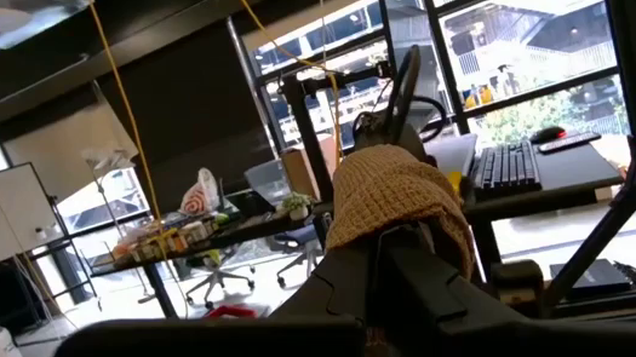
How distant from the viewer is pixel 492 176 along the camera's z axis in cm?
105.1

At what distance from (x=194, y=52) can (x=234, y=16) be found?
467 mm

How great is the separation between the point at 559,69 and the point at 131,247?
10.501 ft

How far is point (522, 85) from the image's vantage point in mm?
2877

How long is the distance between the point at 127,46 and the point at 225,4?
99.6 centimetres

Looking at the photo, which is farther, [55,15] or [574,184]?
[55,15]

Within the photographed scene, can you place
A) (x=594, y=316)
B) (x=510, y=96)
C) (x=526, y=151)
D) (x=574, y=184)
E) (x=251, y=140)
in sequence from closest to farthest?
1. (x=594, y=316)
2. (x=574, y=184)
3. (x=526, y=151)
4. (x=510, y=96)
5. (x=251, y=140)

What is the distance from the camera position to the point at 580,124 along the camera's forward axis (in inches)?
110.87

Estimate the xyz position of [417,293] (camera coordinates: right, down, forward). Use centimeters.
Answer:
(1.7, 2.0, 6.8)

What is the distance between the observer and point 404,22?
111.0 centimetres

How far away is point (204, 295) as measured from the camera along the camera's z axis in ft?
11.622

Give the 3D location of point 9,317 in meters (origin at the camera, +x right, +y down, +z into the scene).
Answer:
(-3.099, 1.399, 3.968)

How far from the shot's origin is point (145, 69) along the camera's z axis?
350.9cm

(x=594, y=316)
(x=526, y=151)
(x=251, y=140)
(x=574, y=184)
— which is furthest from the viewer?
(x=251, y=140)

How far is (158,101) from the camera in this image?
11.597 ft

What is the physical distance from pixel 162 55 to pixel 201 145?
33.67 inches

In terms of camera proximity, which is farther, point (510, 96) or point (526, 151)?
point (510, 96)

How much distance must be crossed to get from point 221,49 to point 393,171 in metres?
3.519

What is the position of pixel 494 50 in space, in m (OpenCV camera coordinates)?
(1.325, -0.962, 2.884)

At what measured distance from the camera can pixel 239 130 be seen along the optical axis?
11.270 feet

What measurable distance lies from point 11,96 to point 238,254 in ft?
8.639

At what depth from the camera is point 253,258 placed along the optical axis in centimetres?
365.1

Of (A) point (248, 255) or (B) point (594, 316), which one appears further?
(A) point (248, 255)
